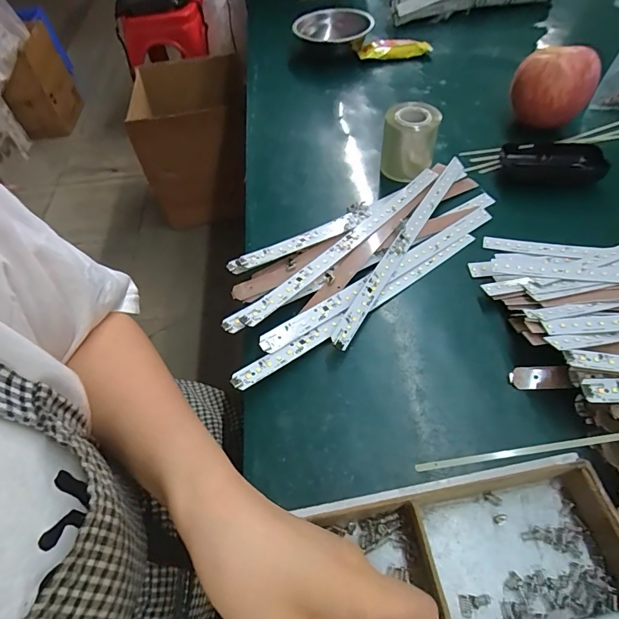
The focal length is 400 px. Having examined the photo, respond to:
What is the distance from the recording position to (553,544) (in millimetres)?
247

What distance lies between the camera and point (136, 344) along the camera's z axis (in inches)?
11.44

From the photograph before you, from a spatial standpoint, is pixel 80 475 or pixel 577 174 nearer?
pixel 80 475

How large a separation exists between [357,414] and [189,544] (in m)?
0.166

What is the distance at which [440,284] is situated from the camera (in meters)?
0.396

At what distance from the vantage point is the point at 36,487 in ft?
0.564

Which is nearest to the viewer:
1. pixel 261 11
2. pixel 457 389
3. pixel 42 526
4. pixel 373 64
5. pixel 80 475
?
pixel 42 526

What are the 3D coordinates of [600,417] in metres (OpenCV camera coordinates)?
(0.210, 0.078, 0.282)

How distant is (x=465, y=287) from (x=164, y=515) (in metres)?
0.331

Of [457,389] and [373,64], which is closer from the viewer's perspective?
[457,389]

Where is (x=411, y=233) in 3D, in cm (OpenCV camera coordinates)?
(10.5, -7.7, 41.7)

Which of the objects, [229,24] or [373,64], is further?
[229,24]

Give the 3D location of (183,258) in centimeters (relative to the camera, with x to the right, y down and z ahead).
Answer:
(-41.9, -16.6, 136.7)

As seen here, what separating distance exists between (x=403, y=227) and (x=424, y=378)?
0.542 ft

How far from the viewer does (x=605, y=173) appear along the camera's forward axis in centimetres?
45.6

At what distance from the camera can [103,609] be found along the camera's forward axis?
172 millimetres

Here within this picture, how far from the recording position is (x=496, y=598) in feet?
0.762

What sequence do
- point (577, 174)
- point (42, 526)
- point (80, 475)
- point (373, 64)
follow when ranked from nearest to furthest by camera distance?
point (42, 526)
point (80, 475)
point (577, 174)
point (373, 64)

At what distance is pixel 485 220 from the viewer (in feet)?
1.439

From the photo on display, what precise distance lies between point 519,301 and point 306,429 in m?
0.220

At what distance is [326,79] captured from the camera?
66.1 cm

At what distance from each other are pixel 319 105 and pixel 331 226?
0.907 ft

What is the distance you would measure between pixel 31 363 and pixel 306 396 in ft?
0.634
